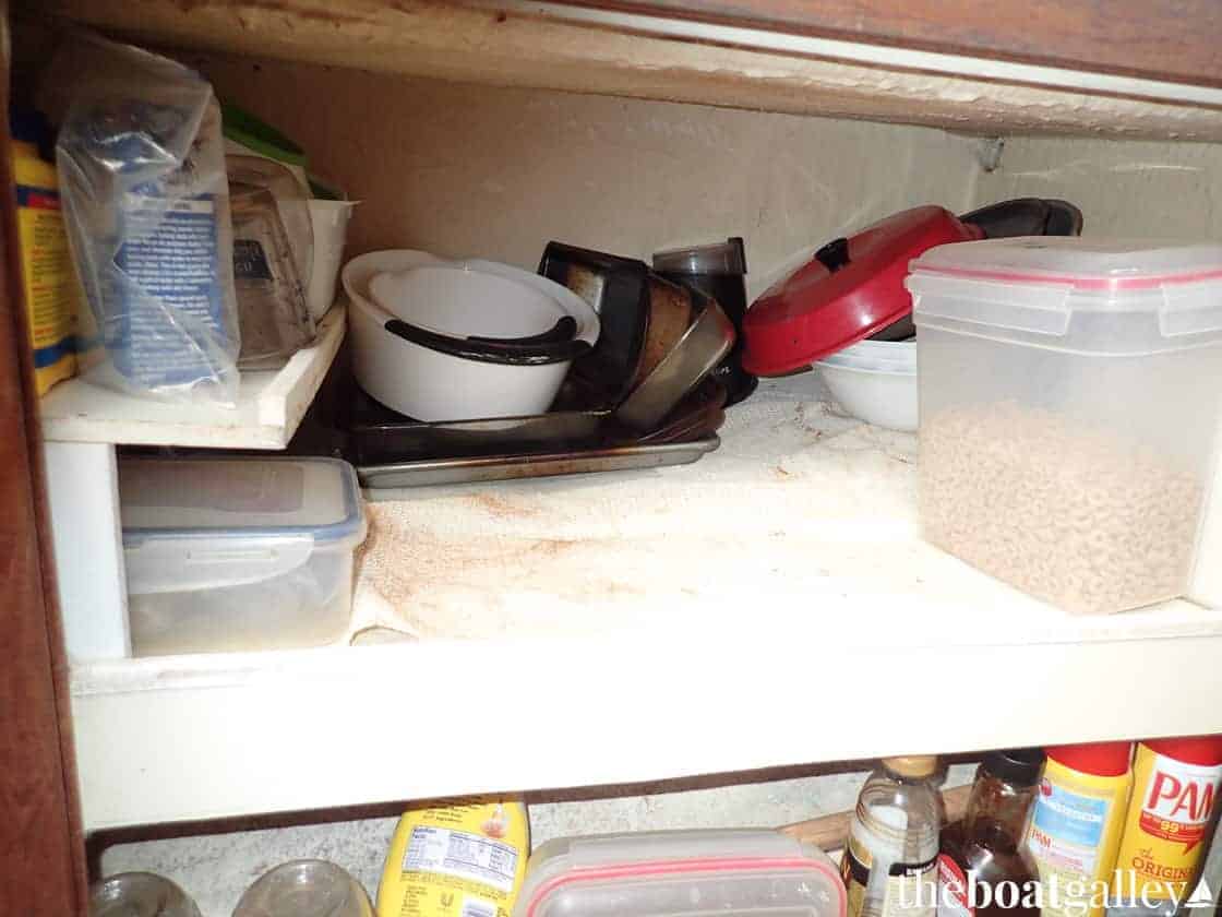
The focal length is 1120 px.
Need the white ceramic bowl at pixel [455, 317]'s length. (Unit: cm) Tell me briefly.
It measures roughly 22.5cm.
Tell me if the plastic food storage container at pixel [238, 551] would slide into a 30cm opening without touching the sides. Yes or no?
Yes
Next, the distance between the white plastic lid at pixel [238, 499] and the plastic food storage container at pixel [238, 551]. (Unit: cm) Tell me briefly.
That's roughly 6.4cm.
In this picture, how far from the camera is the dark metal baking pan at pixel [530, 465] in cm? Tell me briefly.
Roughly 100.3cm from the viewpoint.
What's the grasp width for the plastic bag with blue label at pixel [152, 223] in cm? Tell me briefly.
Maybe 9.6cm.
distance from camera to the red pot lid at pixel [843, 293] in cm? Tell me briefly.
Roughly 108.4cm.
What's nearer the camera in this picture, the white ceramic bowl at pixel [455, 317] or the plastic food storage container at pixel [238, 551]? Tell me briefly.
Closer: the plastic food storage container
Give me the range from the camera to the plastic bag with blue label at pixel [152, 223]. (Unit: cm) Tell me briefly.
66.6cm.
